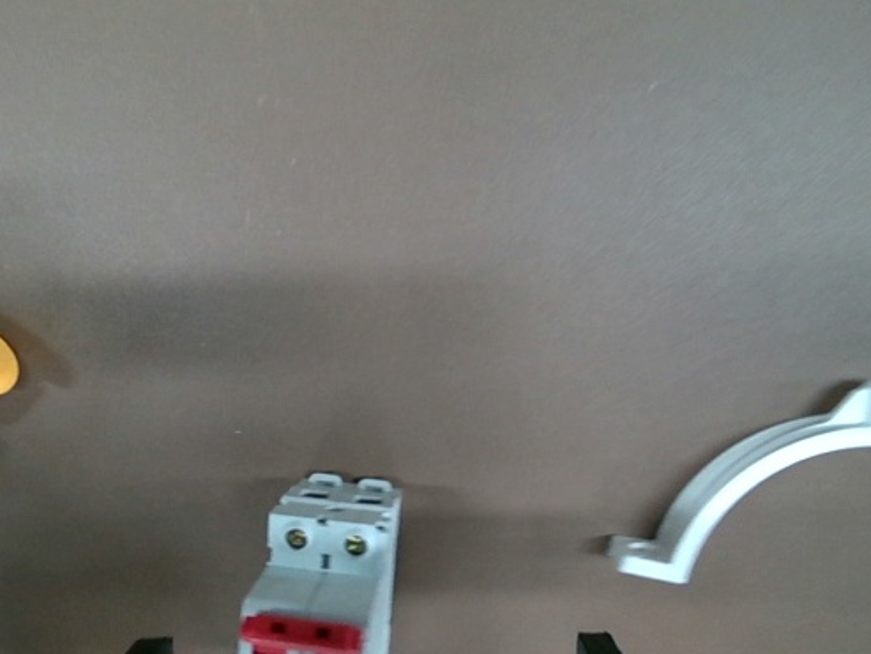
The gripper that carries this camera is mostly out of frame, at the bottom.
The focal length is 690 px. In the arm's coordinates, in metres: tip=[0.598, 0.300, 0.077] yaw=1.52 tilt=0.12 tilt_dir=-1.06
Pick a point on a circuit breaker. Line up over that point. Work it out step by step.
Circuit breaker: pixel (317, 608)
Where the gripper would land: (410, 528)
Gap right in the image: about -0.020 m
Gap up in the image: about -0.002 m
Image right, in the arm's axes = (cos(yaw), sin(yaw)) = (cos(1.52), sin(1.52)) = (0.051, 0.999)
Image up, in the arm's axes = (-sin(yaw), cos(yaw)) = (-0.999, 0.051)
Move = gap right * image right + gap up * image up = -0.020 * (0.051, 0.999) + (-0.002) * (-0.999, 0.051) = (0.001, -0.020) m
Goal = tip + move = (0.598, 0.300) + (0.001, -0.020) = (0.599, 0.280) m
Distance to move = sqrt(0.001^2 + (-0.020)^2) = 0.02002 m
Lined up already (within 0.02 m)? 0.02002 >= 0.02, so no
